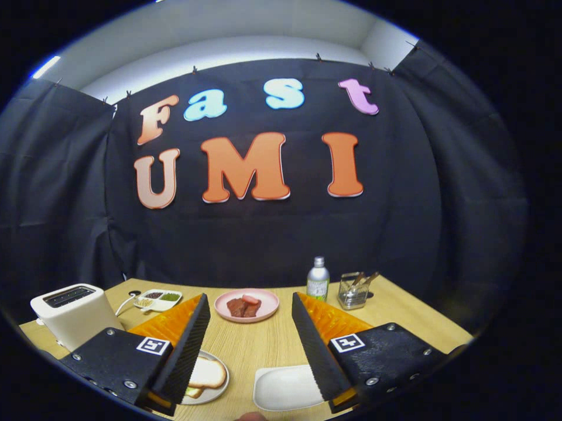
**Question:** camera to the point at x=237, y=268 distance pls
**Answer:** about 30.4 inches

**Question:** Range to the point at x=123, y=217?
**Answer:** about 31.9 inches

**Question:** From where this photo was taken, how far away is the point at x=391, y=297?
**Answer:** about 19.8 inches

**Question:** Roughly how far is the point at x=123, y=217 from the point at x=244, y=286 in the actual scene?
**Answer:** about 31.5 inches

